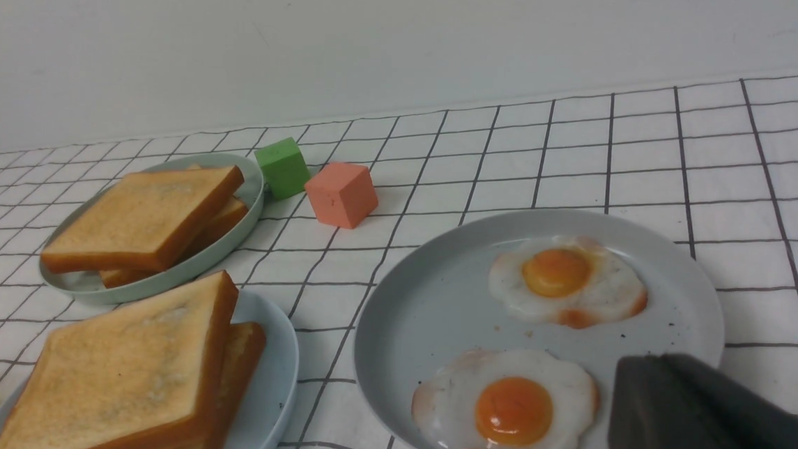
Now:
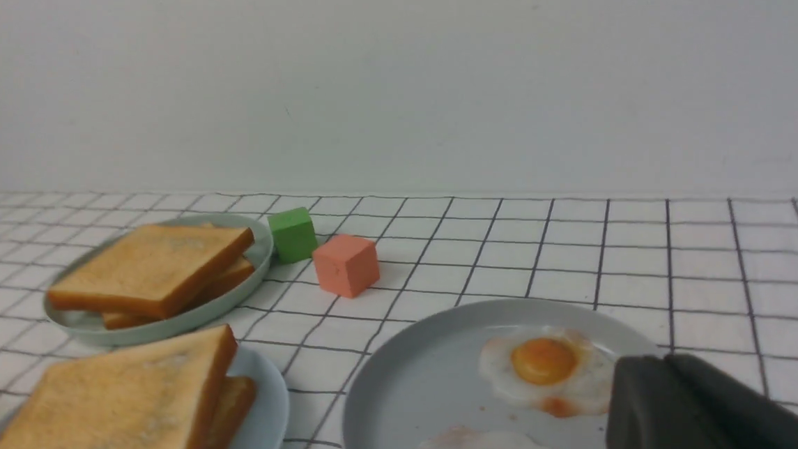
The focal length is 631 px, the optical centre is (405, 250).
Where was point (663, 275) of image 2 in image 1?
[676, 168]
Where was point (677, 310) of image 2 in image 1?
[694, 203]
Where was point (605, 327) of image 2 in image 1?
[619, 230]
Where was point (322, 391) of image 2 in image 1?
[331, 328]
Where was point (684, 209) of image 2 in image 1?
[694, 95]
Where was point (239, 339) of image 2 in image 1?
[241, 284]
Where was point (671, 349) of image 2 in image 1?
[691, 246]
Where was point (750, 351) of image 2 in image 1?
[776, 237]
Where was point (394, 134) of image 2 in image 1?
[377, 47]
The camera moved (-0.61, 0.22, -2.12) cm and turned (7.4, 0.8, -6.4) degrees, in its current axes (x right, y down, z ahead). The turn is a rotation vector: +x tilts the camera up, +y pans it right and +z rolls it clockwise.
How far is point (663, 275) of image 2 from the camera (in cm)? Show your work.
In image 1: (676, 168)
Lens distortion: small
Without the rotation = (676, 168) rotated by (-7.4, -0.8, 6.4) degrees = (667, 280)
Shift in y = 280 - 275 = 5 px, too small to triangulate
Depth by eye ≈ 45.9 cm
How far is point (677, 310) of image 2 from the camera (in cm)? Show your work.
In image 1: (694, 203)
Lens distortion: small
Without the rotation = (694, 203) rotated by (-7.4, -0.8, 6.4) degrees = (683, 316)
Shift in x = 683 - 677 = 6 px, too small to triangulate
Depth by eye ≈ 42.3 cm
